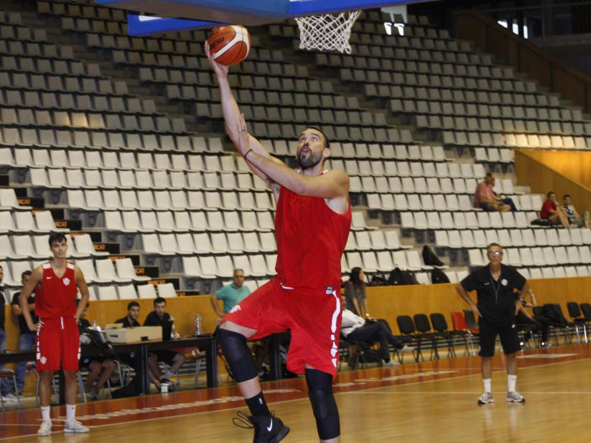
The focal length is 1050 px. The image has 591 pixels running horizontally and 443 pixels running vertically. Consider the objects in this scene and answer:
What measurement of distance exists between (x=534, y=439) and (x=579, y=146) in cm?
1959

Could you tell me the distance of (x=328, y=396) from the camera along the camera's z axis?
5909 mm

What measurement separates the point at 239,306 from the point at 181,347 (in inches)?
297

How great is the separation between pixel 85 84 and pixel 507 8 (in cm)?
1490

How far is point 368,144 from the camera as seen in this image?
74.2 ft

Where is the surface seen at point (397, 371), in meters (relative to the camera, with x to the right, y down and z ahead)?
(1.44, 2.11, 14.74)

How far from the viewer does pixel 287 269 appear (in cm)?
595

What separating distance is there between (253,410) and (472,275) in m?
5.64

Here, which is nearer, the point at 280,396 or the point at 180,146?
the point at 280,396

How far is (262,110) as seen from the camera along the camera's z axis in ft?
71.4

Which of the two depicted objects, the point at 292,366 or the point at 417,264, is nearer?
the point at 292,366

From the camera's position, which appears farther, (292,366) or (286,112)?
(286,112)

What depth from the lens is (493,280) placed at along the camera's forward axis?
1104 centimetres

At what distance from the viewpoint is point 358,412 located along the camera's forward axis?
10.4 m

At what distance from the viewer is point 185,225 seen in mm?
17224

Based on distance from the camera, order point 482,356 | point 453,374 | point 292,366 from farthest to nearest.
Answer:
point 453,374 > point 482,356 > point 292,366

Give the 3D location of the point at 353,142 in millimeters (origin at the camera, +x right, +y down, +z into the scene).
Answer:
(1236, -1695, 22347)

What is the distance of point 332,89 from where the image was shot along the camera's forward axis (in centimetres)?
2479

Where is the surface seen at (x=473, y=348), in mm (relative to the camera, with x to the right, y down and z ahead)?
(3097, 2215, 18233)

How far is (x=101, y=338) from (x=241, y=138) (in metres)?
7.06

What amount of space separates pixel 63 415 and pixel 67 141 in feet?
26.0

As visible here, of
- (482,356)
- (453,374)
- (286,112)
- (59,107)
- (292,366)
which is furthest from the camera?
(286,112)

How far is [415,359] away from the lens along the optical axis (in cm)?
1712
